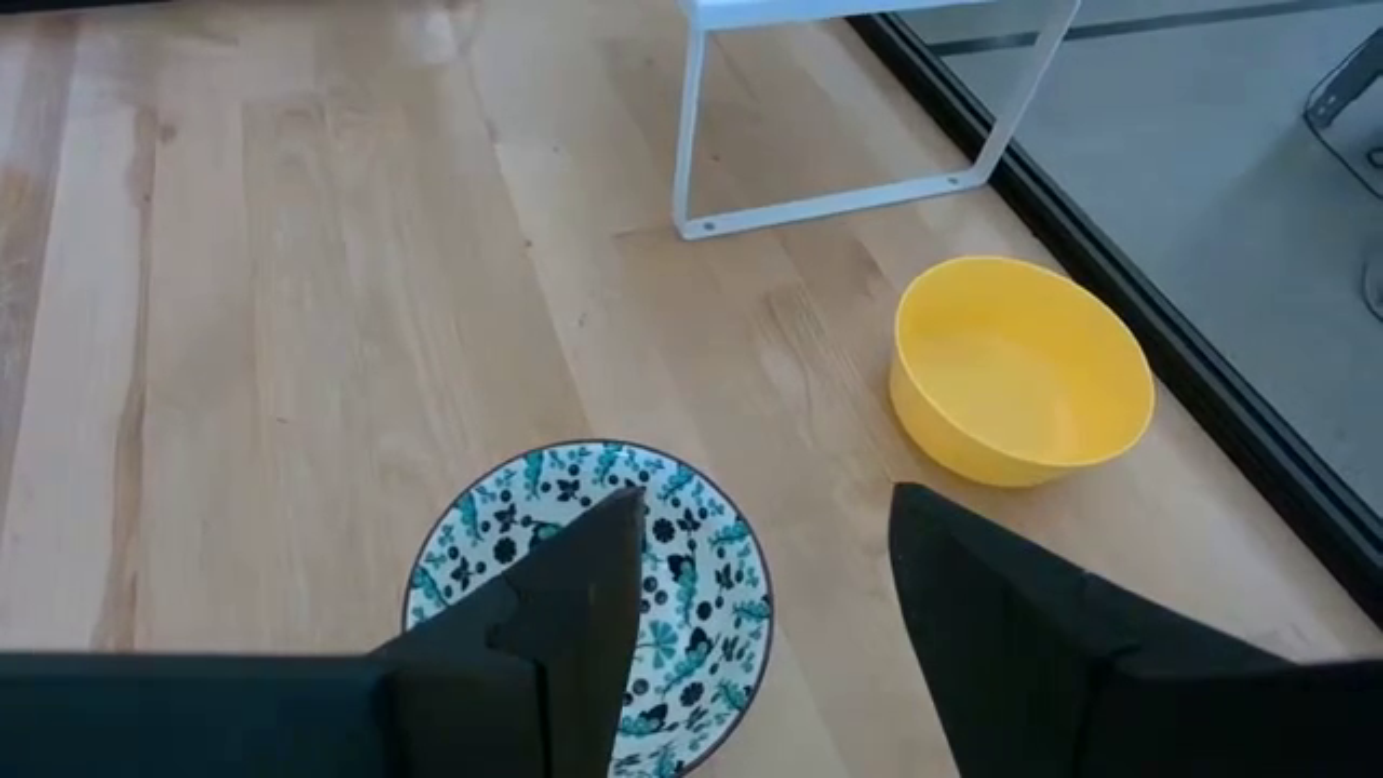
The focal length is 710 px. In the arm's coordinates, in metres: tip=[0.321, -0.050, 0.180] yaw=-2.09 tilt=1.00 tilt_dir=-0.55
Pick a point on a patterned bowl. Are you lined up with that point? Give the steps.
Patterned bowl: pixel (707, 593)
Where the gripper would land if it went straight down: (704, 717)
Offset right in the image ≈ 0.003 m
Offset up in the image ≈ 0.048 m
Image right, in the arm's axes = (cos(yaw), sin(yaw)) = (cos(-2.09), sin(-2.09)) = (-0.496, -0.868)
Image up, in the arm's axes = (-sin(yaw), cos(yaw)) = (0.868, -0.496)
Move = offset right * image right + offset up * image up = 0.003 * (-0.496, -0.868) + 0.048 * (0.868, -0.496) = (0.040, -0.026) m
Goal = tip + move = (0.321, -0.050) + (0.040, -0.026) = (0.361, -0.076) m
Length of the move = sqrt(0.040^2 + (-0.026)^2) = 0.048 m
Lined up (within 0.02 m)? 0.048 >= 0.02, so no
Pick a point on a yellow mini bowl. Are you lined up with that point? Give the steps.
Yellow mini bowl: pixel (1021, 381)
Where the gripper would land if it went straight down: (704, 717)
Offset right in the image ≈ 0.168 m
Offset up in the image ≈ 0.173 m
Image right, in the arm's axes = (cos(yaw), sin(yaw)) = (cos(-2.09), sin(-2.09)) = (-0.496, -0.868)
Image up, in the arm's axes = (-sin(yaw), cos(yaw)) = (0.868, -0.496)
Move = offset right * image right + offset up * image up = 0.168 * (-0.496, -0.868) + 0.173 * (0.868, -0.496) = (0.067, -0.232) m
Goal = tip + move = (0.321, -0.050) + (0.067, -0.232) = (0.388, -0.282) m
Length of the move = sqrt(0.067^2 + (-0.232)^2) = 0.241 m
Lined up (within 0.02 m)? 0.241 >= 0.02, so no
